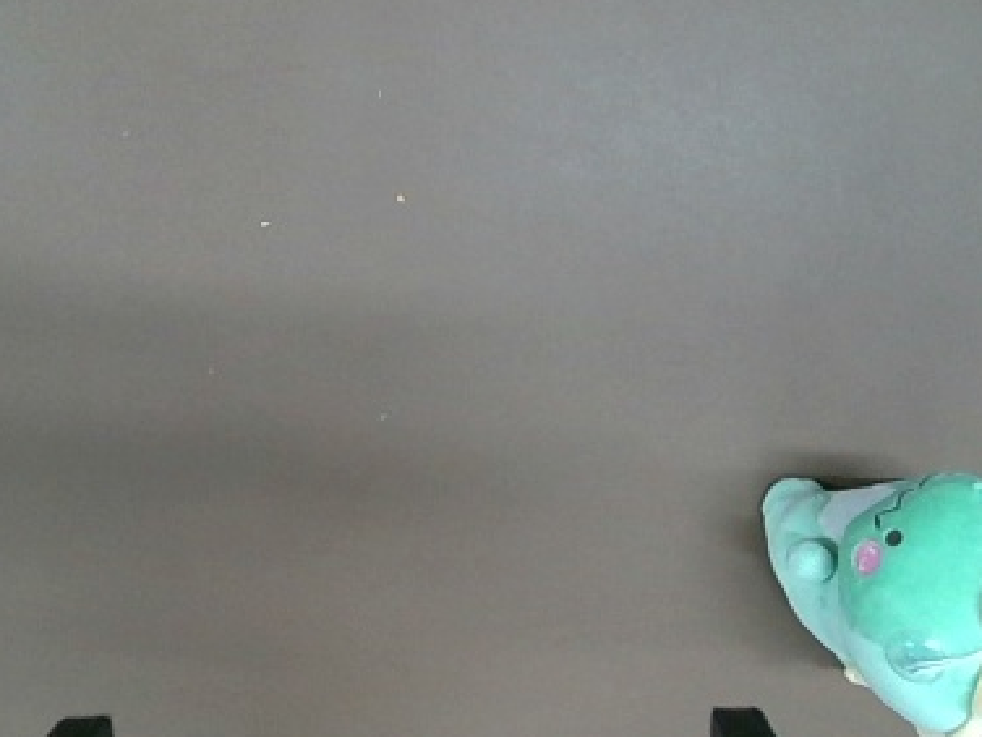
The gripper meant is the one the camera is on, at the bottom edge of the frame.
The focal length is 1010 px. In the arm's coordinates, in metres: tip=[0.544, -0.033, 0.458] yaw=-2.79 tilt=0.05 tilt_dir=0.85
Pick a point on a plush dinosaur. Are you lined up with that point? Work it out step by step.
Plush dinosaur: pixel (925, 581)
Spot straight below the gripper: (492, 352)
Offset right in the picture ≈ 0.205 m
Offset up in the picture ≈ -0.087 m
Picture right, in the arm's axes = (cos(yaw), sin(yaw)) = (cos(-2.79), sin(-2.79)) = (-0.939, -0.344)
Picture up, in the arm's axes = (-sin(yaw), cos(yaw)) = (0.344, -0.939)
Move = offset right × picture right + offset up × picture up = 0.205 × (-0.939, -0.344) + (-0.087) × (0.344, -0.939) = (-0.222, 0.011) m
Goal = tip + move = (0.544, -0.033) + (-0.222, 0.011) = (0.322, -0.022) m
Length of the move = √((-0.222)² + 0.011²) = 0.222 m
Lined up (within 0.02 m)? 0.222 ≥ 0.02, so no
